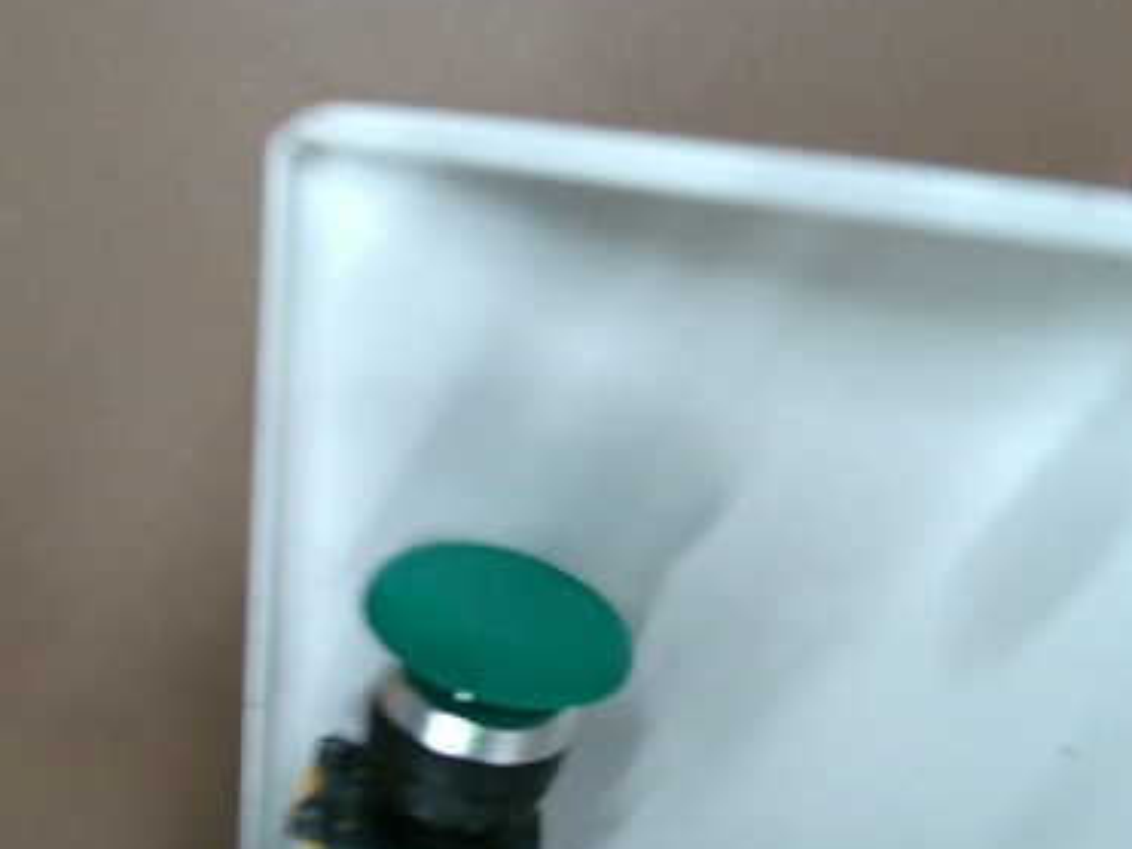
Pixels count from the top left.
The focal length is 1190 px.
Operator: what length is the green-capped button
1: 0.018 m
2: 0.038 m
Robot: 2
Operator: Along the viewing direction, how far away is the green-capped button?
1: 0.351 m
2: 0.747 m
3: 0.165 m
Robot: 3
